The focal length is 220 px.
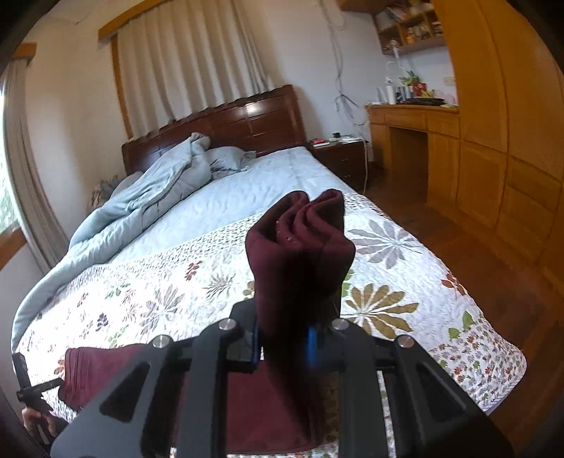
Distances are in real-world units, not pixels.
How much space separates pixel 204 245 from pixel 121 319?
34.8 cm

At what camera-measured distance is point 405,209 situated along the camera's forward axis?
1.493 metres

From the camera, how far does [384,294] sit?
13.23 inches

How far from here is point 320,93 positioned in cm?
173.4

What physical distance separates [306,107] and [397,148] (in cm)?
94.1

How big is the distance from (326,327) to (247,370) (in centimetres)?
3.6

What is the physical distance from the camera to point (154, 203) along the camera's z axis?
3.582 ft

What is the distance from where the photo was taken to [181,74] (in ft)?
4.471

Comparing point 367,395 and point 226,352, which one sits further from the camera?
point 226,352

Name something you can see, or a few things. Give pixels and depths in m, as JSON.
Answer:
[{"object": "wooden desk", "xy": [412, 120], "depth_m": 1.261}, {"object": "dark wooden headboard", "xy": [226, 127], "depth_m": 1.687}]

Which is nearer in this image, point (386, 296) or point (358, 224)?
point (386, 296)

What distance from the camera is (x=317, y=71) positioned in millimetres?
1613

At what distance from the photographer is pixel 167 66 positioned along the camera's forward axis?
129.0 cm

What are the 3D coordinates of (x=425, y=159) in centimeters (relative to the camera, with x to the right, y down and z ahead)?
(134.7, -71.7, 165.2)

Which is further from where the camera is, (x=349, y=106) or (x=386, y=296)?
(x=349, y=106)

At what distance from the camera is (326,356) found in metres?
0.070

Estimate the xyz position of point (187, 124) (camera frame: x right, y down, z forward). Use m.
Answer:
(-0.854, -0.988, 1.621)

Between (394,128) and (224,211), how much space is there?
168.6cm
